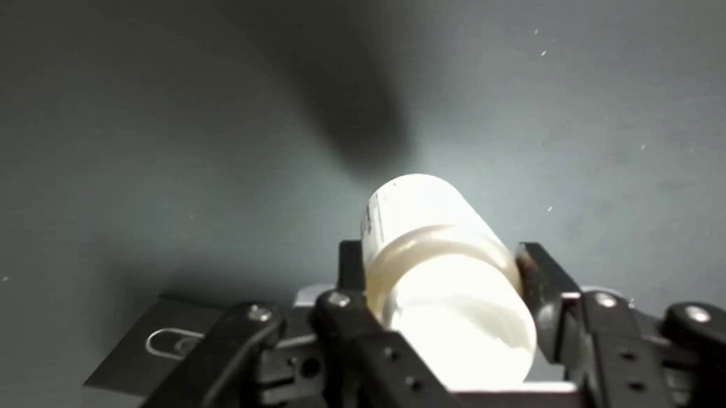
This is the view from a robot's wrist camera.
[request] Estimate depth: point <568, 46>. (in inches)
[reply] Around 11.7 inches
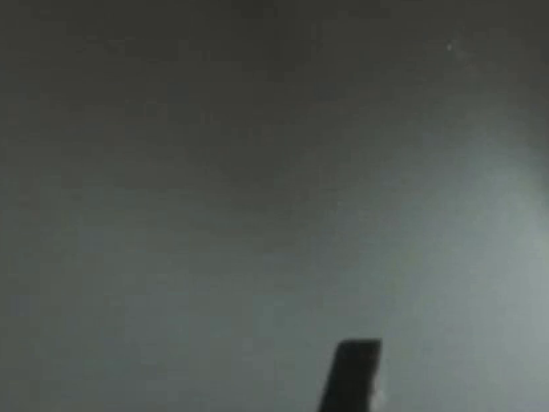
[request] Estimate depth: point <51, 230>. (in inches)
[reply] Around 11.5 inches
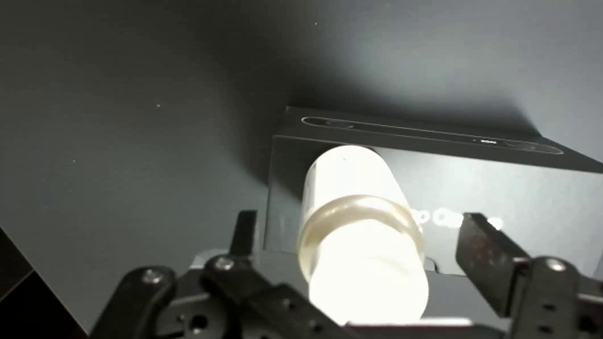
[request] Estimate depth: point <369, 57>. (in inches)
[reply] Around 12.5 inches
